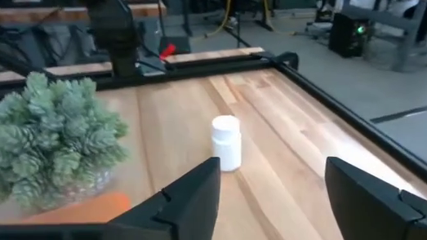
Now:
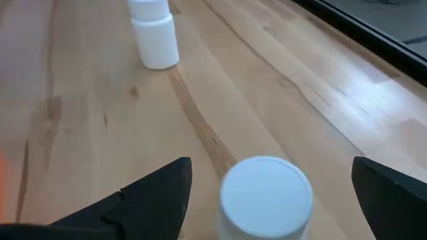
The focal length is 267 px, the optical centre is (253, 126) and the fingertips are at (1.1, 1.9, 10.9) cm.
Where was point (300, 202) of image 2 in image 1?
out of view
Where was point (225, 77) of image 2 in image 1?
[277, 179]
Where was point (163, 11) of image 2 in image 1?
[235, 135]
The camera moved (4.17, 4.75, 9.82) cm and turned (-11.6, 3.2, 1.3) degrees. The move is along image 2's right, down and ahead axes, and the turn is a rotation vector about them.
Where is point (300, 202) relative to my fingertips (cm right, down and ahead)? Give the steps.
Same point in image 1: out of view, so can't triangulate
Depth: about 9.9 cm
Right of the camera = (x - centre x) * depth / focal length = (300 - 253) * 9.9 / 267 = 1.7 cm
Down from the camera = (y - centre y) * depth / focal length = (202 - 126) * 9.9 / 267 = 2.8 cm
From the fingertips = (right, down, depth) - fingertips = (1.7, 2.8, 9.9) - (1.1, 1.9, 10.9) = (0.6, 0.9, -1.0) cm
Is that point where the fingertips would close? yes
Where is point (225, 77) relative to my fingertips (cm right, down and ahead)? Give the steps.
Same point in image 1: (277, 179)
Lens distortion: small
Without the rotation = (277, 179) rotated by (11.6, -3.2, -1.3) degrees = (262, 124)
Parallax in y = 124 - 77 = 47 px
Pixels from centre = 124 - 126 = -2 px
Depth = (focal length * move down - pixels from centre * move ahead) / parallax = (267 * 4.75 - (-2) * 9.82) / 47 = (1268.25 - (-19.64)) / 47 = 1287.89 / 47 = 27.4 cm
Right of the camera = (x - centre x) * depth / focal length = (225 - 253) * 27.4 / 267 = -2.9 cm
Down from the camera = (y - centre y) * depth / focal length = (77 - 126) * 27.4 / 267 = -5.0 cm
From the fingertips = (right, down, depth) - fingertips = (-2.9, -5.0, 27.4) - (1.1, 1.9, 10.9) = (-4.0, -6.9, 16.5) cm
Is that point where the fingertips would close? no
